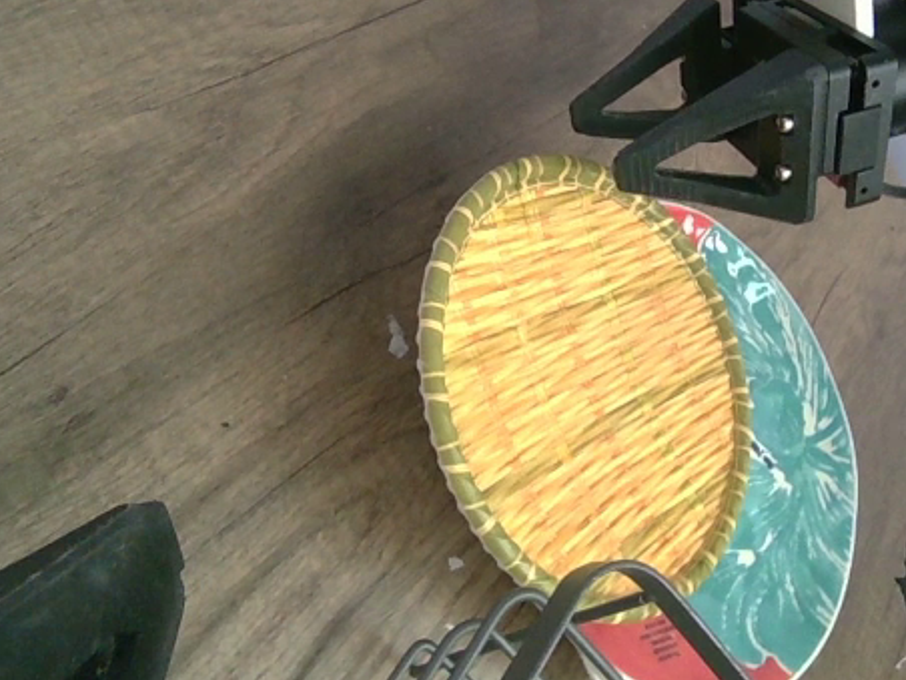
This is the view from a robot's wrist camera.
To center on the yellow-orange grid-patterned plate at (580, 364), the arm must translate right.
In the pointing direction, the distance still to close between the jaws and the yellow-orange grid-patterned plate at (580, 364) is 19.1 centimetres.
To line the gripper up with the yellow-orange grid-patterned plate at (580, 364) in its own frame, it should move 1.6 centimetres to the right and 9.4 centimetres down.
